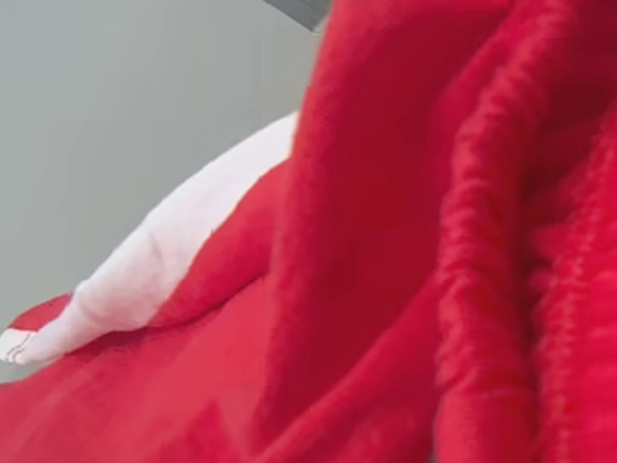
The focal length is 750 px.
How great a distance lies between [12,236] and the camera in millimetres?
829

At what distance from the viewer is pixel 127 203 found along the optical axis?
31.02 inches

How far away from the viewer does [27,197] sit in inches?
30.99

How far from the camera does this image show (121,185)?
773 mm

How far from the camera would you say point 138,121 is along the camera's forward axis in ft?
2.349

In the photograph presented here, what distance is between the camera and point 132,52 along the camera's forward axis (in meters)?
0.664

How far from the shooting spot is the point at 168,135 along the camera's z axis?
724mm

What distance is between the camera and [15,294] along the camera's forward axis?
0.891m
